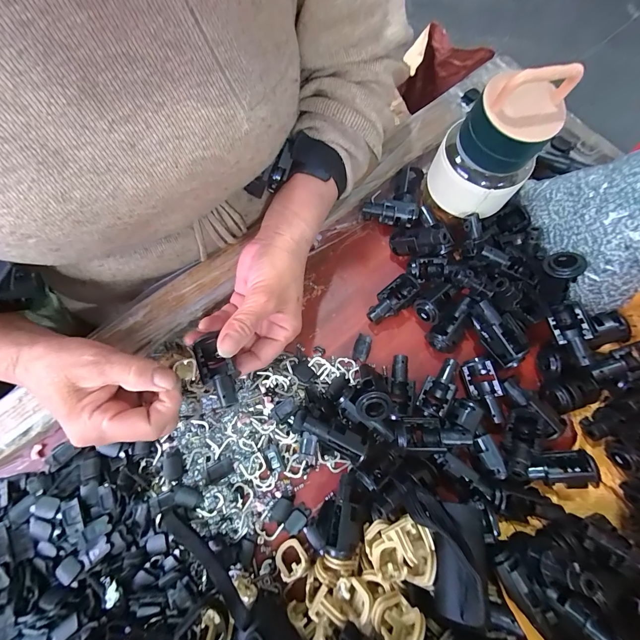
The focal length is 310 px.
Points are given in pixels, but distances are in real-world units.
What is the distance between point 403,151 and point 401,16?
0.109 metres

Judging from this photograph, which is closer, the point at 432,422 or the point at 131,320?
the point at 432,422

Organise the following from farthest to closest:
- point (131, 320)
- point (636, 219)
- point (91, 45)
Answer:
point (131, 320), point (636, 219), point (91, 45)

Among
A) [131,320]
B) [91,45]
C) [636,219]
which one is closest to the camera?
[91,45]

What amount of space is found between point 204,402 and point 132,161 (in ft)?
0.623

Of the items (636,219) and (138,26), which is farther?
(636,219)

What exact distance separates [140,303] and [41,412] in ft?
0.385

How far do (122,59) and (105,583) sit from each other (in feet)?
1.055

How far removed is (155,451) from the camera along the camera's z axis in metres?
0.259

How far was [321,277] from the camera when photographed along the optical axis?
30.9cm

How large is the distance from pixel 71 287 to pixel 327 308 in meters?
0.253

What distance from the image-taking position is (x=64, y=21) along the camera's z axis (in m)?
0.130

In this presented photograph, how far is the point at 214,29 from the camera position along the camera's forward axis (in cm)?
15.4

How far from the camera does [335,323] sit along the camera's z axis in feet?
0.969

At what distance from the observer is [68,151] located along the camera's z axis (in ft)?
0.507

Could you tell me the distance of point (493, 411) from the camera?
254mm

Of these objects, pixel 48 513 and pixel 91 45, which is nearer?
pixel 91 45

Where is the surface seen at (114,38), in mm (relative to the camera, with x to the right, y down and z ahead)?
(-92, -126, 140)

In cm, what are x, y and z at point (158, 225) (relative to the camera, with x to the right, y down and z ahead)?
(-11.1, -6.4, 21.3)

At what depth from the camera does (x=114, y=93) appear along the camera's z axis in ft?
0.491

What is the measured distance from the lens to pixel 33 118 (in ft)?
0.468

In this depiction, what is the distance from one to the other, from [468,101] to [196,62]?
311 mm

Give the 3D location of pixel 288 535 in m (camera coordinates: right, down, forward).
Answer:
(-0.025, 0.170, 0.245)
